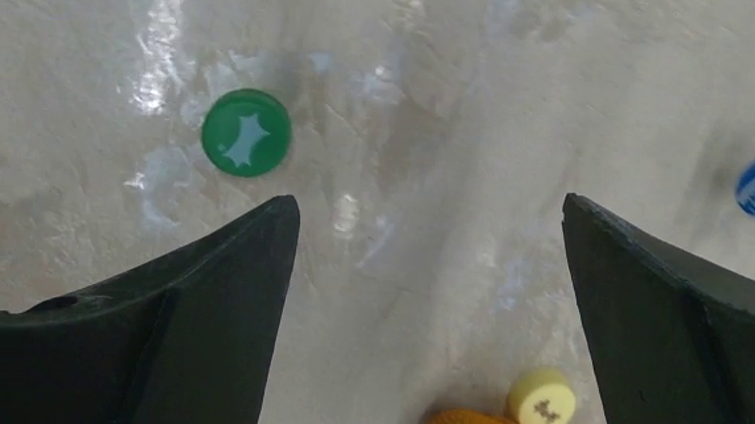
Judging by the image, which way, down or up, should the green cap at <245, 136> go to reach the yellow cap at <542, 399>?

down

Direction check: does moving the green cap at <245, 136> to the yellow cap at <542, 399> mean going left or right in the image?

right

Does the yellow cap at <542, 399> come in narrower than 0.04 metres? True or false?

true

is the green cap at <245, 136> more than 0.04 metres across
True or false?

false

